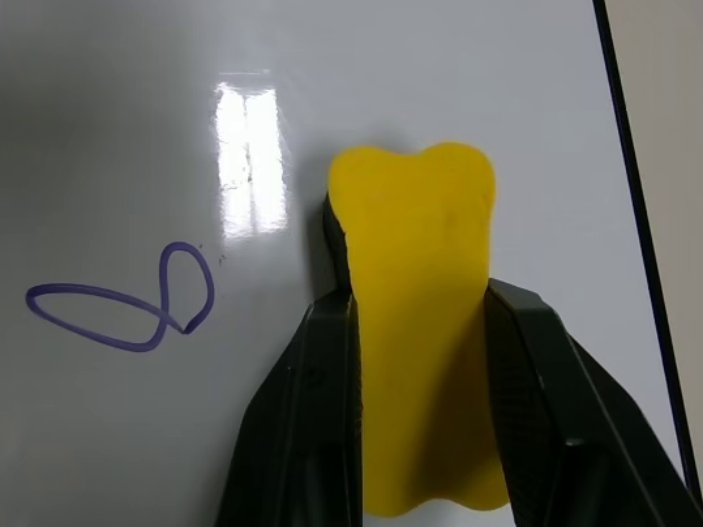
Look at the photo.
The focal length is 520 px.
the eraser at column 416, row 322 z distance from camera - 9 cm
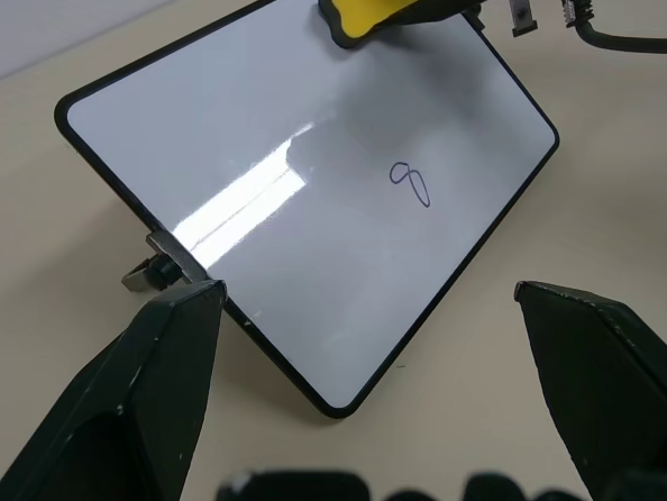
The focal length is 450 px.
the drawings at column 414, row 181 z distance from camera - 27 cm
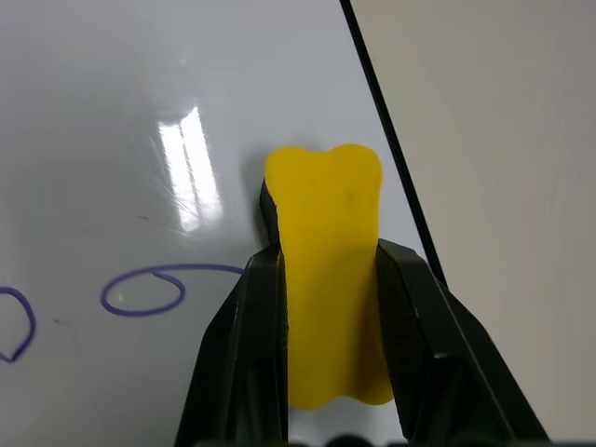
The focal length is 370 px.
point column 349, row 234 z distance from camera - 9 cm
